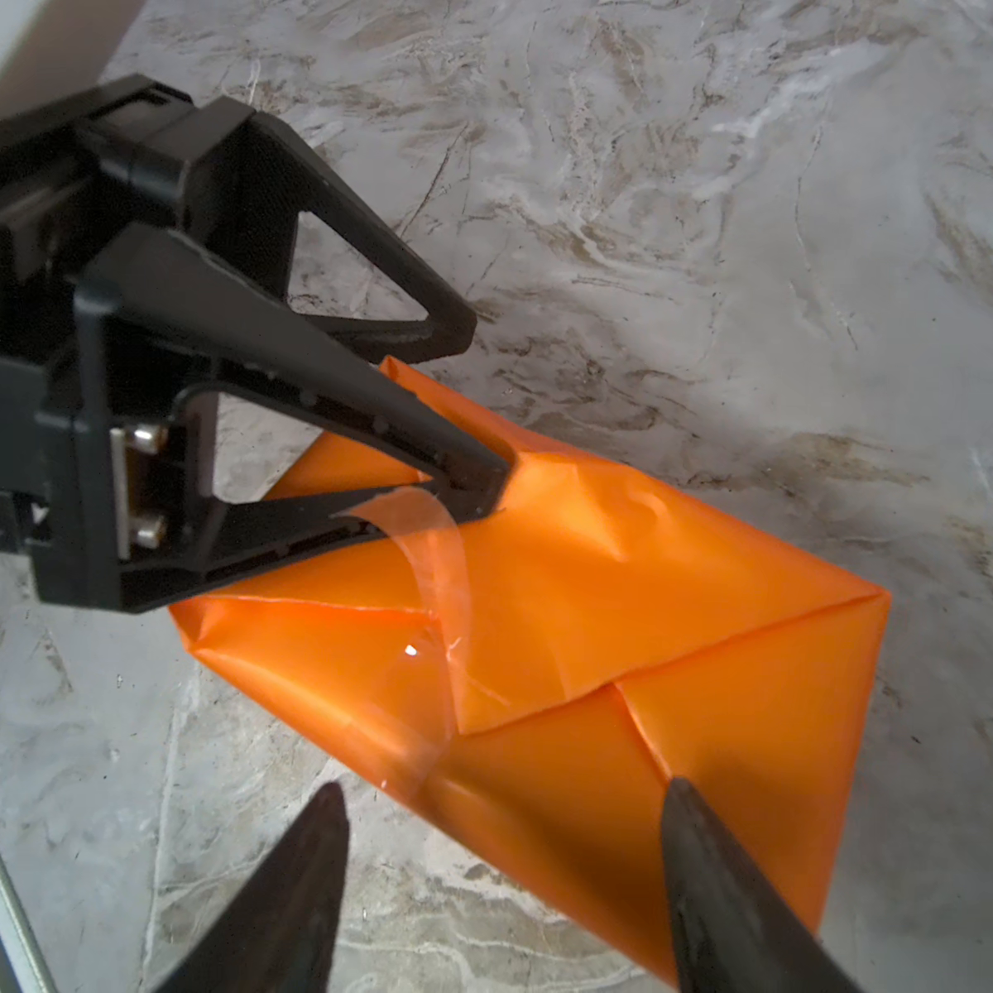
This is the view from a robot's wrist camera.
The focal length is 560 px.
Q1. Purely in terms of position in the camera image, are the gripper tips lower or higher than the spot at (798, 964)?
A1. The gripper tips are higher in the camera image.

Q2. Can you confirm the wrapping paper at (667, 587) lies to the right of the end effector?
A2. yes

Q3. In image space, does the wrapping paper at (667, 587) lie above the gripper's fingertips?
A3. Yes.

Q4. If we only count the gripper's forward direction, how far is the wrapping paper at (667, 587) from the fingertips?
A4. The wrapping paper at (667, 587) is 3.2 centimetres ahead.

